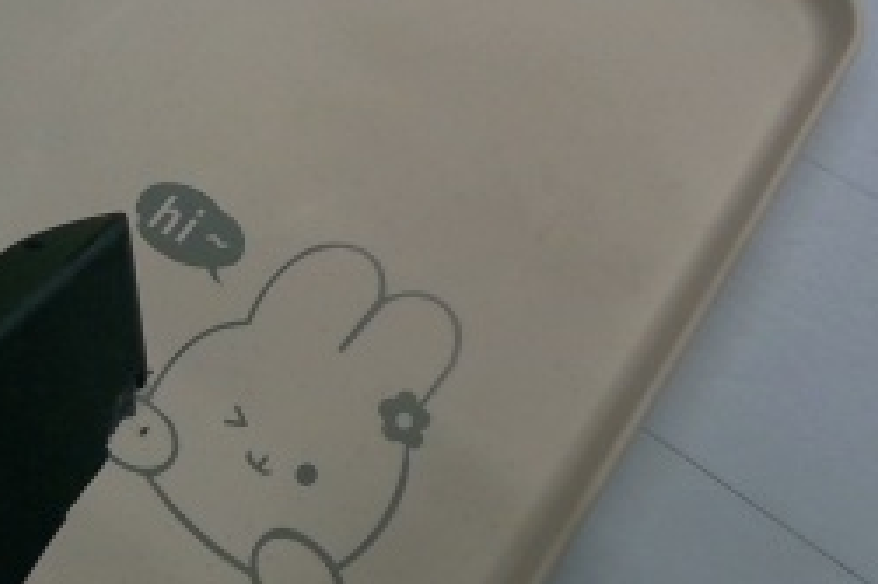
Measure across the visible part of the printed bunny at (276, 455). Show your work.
Physical size ≈ 6.9 cm
Opposite edges: (210, 552), (392, 290)
Size in the image = √((392 − 210)² + (552 − 290)²) = 319 px
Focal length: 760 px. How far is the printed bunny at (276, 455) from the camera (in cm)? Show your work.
Depth = focal length × physical size ÷ size in the image = 760 × 6.9 ÷ 319 = 16.4 cm
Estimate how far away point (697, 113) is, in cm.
21.9
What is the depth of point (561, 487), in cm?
16.6
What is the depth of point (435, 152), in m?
0.209
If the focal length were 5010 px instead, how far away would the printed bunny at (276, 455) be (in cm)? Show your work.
Depth = focal length × physical size ÷ size in the image = 5010 × 6.9 ÷ 319 = 108.4 cm
